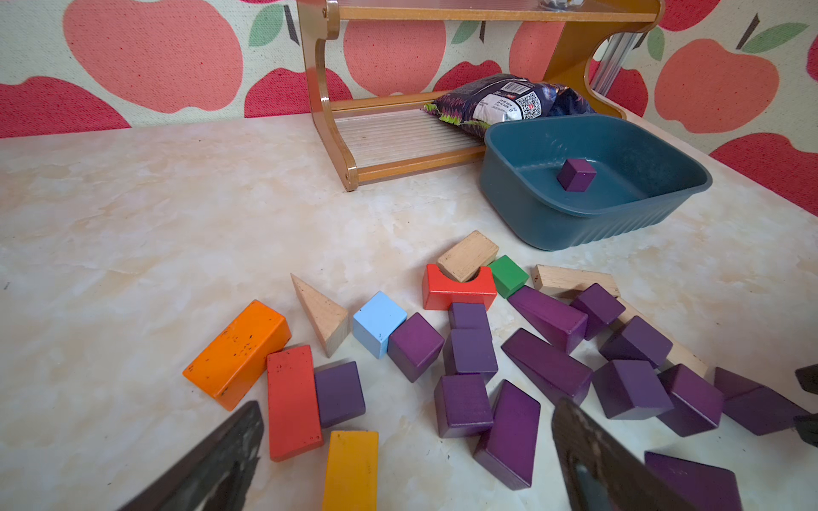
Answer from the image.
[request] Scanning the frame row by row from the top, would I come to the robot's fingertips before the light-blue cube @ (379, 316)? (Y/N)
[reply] N
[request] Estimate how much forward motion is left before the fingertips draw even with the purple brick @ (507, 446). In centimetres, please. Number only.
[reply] 4.2
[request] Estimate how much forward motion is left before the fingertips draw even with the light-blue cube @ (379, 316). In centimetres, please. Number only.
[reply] 10.5
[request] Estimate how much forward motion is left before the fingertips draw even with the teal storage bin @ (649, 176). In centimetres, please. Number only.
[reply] 29.9
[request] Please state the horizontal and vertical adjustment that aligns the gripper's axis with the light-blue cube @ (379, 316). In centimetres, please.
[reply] 1.8 to the left and 4.9 down
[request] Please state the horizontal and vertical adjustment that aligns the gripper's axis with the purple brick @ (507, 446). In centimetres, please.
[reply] 6.3 to the right and 9.0 down
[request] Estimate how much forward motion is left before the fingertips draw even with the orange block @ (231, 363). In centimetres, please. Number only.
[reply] 6.9
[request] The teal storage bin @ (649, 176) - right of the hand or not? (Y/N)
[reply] Y
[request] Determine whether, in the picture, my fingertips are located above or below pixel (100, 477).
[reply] above
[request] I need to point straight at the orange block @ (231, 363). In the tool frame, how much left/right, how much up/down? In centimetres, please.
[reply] 10.9 to the left and 5.3 down
